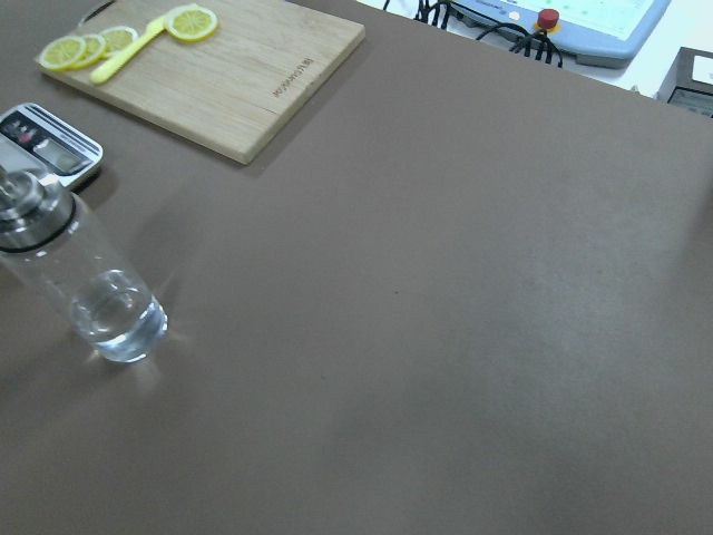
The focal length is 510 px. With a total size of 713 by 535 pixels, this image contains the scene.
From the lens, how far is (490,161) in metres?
0.507

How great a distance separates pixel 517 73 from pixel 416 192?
8.08 inches

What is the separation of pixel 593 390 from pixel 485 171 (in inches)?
8.89

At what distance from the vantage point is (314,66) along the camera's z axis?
22.65 inches

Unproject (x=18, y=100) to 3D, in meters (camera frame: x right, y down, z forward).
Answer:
(-0.400, -0.194, 0.604)

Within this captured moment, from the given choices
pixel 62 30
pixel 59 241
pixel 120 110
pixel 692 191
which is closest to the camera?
pixel 59 241

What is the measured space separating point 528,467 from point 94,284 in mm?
319

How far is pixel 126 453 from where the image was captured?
37.8cm

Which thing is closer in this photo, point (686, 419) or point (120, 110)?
point (686, 419)

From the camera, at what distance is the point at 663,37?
739 mm

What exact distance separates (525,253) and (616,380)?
125mm

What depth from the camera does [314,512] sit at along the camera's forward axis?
350 millimetres

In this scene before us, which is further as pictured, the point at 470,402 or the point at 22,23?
the point at 22,23

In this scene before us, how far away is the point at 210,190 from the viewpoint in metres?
0.510

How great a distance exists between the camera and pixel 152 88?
573 mm

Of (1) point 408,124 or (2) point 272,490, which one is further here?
(1) point 408,124

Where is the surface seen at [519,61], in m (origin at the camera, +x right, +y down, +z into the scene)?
(0.183, -0.231, 0.583)

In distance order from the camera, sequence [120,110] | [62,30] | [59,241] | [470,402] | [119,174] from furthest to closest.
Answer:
[62,30] → [120,110] → [119,174] → [470,402] → [59,241]

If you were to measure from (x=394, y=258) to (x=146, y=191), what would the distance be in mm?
260

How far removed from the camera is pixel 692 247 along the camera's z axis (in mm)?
442

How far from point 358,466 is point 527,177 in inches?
12.08

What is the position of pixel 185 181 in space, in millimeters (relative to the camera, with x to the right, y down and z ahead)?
(-174, -85, 519)

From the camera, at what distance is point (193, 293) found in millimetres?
447
